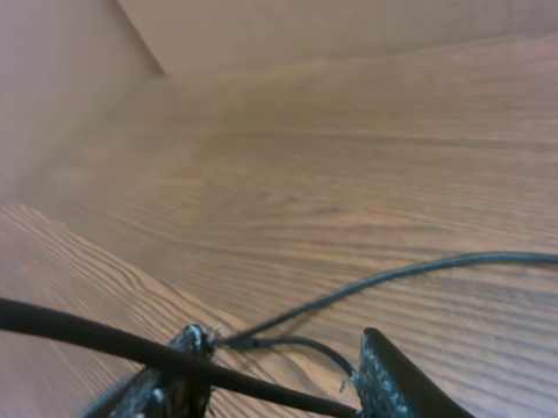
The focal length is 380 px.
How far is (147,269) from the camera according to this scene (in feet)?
1.237

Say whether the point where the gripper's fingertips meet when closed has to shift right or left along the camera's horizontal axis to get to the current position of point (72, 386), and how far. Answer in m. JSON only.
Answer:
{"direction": "left", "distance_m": 0.172}

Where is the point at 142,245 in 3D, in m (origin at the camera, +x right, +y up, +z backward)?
(-0.147, -0.039, -0.410)

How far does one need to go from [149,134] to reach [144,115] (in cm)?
10.2

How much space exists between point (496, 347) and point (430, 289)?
48 mm

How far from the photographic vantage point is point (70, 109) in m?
0.783

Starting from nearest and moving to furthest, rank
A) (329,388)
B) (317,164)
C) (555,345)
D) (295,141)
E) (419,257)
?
(555,345) → (329,388) → (419,257) → (317,164) → (295,141)

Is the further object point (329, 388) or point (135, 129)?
point (135, 129)

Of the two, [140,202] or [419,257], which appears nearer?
[419,257]

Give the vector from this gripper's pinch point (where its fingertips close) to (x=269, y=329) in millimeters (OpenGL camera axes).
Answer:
(-9, -50, -170)

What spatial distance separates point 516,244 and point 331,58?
38.4 centimetres

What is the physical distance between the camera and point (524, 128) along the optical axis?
0.283 m

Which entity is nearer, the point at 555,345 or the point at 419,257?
the point at 555,345

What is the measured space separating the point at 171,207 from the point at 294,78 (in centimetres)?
25.2

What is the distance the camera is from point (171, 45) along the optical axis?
733 mm

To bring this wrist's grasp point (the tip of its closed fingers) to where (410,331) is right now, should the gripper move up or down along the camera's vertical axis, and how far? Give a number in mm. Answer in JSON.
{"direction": "down", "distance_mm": 38}

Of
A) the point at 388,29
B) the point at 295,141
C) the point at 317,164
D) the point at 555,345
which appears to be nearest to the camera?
the point at 555,345

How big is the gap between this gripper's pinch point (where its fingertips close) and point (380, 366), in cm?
2.8

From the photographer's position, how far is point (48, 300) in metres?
0.420

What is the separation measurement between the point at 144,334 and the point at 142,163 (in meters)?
0.313

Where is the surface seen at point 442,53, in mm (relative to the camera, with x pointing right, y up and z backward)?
(180, 171, -406)

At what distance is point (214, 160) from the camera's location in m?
0.469

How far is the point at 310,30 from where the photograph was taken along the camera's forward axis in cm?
51.9

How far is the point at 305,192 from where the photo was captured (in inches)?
13.72

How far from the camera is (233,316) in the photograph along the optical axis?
0.943ft

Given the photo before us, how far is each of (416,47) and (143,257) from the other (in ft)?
1.285

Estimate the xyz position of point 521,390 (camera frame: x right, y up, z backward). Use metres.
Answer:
(0.116, -0.087, -0.176)
